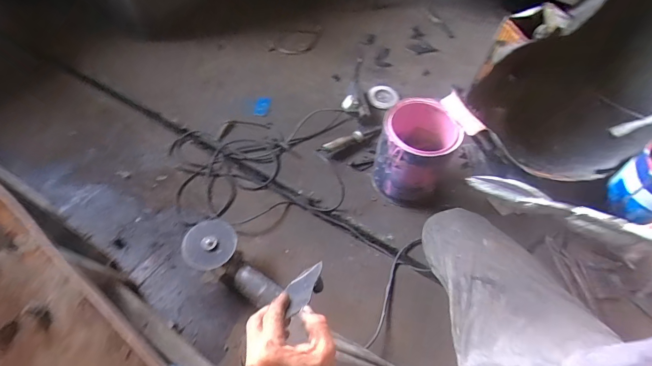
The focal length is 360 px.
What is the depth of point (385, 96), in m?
1.060
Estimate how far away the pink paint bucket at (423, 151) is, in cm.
82.9
